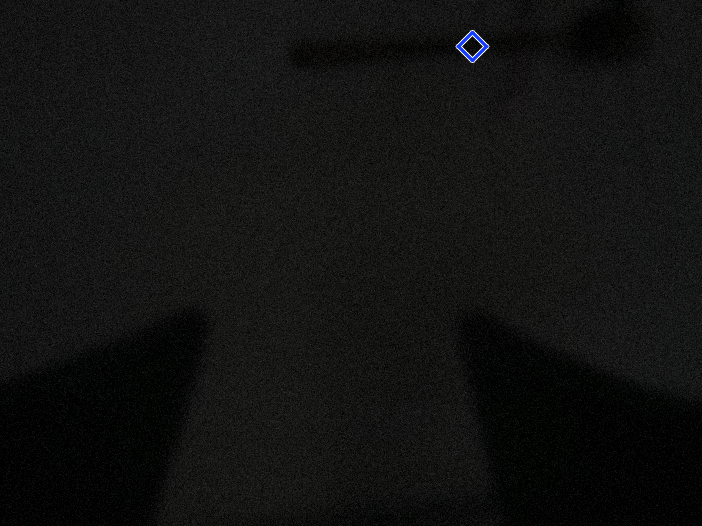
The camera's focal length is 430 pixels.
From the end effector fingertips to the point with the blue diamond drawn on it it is 7.4 inches.
